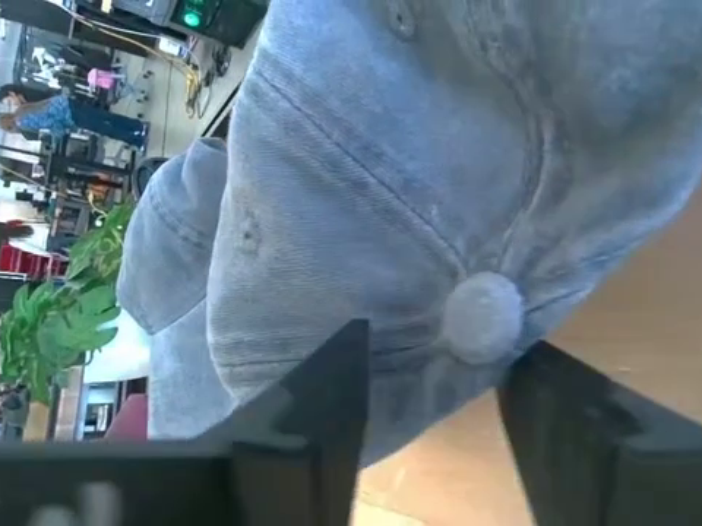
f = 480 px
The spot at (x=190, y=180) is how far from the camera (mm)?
286 millimeters.
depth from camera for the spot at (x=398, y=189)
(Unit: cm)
9.6 centimeters.
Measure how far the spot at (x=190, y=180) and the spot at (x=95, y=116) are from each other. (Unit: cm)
464.9 centimeters.
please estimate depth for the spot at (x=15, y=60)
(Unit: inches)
153.8 inches.
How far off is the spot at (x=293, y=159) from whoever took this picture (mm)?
103 millimeters.
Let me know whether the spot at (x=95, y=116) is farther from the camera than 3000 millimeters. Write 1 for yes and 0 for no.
1
